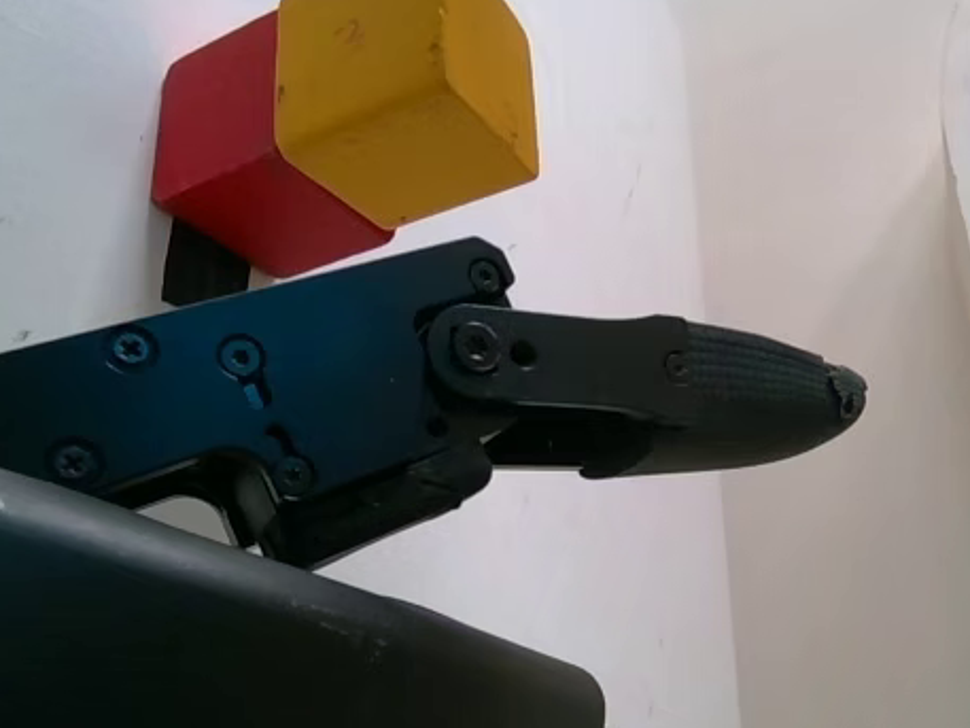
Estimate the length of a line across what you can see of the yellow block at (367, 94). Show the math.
Actual span: about 6.3 cm
Endpoints: (277, 99), (531, 85)
Apparent span = sqrt((531 - 277)^2 + (99 - 85)^2) = 254 px
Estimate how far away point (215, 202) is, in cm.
21.3
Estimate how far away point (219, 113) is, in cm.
20.9
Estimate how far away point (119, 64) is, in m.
0.22
